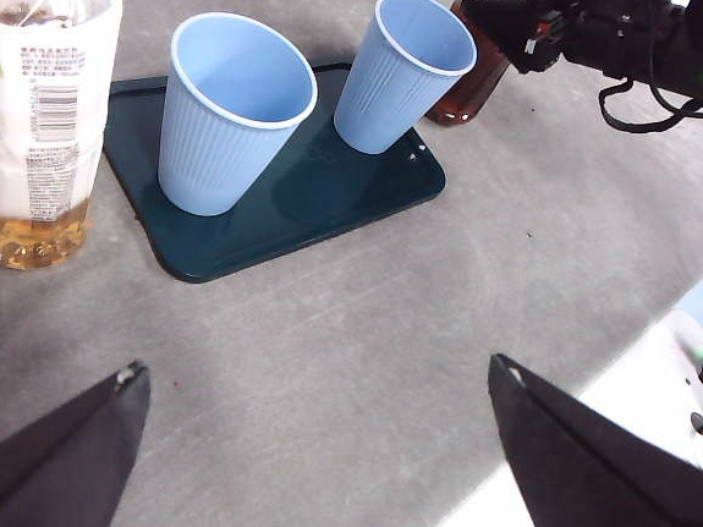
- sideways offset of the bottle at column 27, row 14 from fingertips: left 101 mm
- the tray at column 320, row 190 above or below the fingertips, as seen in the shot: above
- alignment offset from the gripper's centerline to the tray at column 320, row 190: left 1 mm / down 43 mm
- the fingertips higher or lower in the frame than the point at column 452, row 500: higher
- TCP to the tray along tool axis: 312 mm
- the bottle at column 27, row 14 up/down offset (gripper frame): up 77 mm
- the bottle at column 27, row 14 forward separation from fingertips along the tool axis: 99 mm
